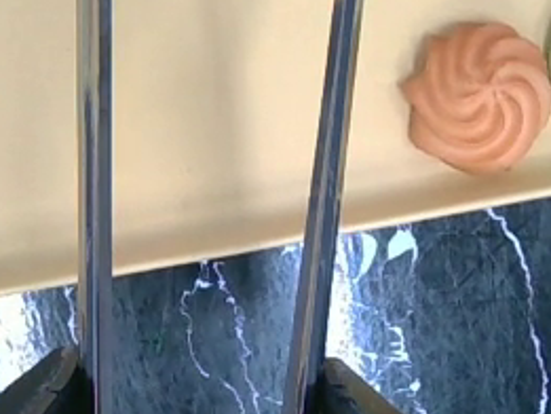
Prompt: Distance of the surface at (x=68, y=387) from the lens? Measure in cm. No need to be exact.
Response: around 12 cm

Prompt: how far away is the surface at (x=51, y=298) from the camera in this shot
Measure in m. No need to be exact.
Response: around 0.24 m

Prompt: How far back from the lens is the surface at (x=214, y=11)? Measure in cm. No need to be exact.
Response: around 23 cm

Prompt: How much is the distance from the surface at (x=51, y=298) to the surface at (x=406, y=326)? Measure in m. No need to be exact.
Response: around 0.11 m

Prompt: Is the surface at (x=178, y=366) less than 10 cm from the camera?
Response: no

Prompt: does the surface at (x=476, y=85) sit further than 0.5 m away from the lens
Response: no

